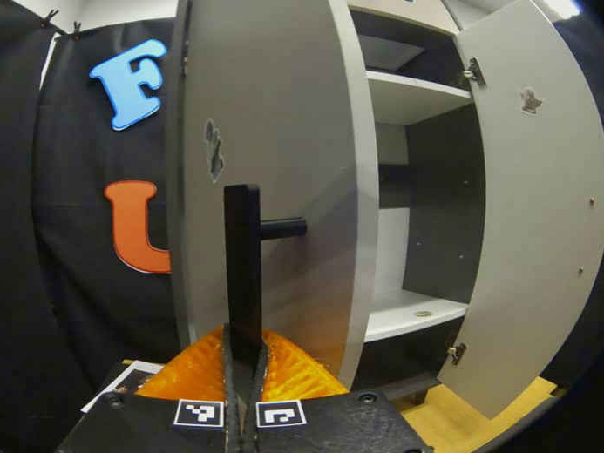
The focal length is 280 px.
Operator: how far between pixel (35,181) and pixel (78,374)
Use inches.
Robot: 31
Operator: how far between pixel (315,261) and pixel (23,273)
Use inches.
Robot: 34
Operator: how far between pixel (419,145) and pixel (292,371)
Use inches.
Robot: 23
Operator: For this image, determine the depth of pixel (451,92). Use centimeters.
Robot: 34
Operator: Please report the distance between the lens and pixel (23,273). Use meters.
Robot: 0.48
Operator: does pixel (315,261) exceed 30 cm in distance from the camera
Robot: nope
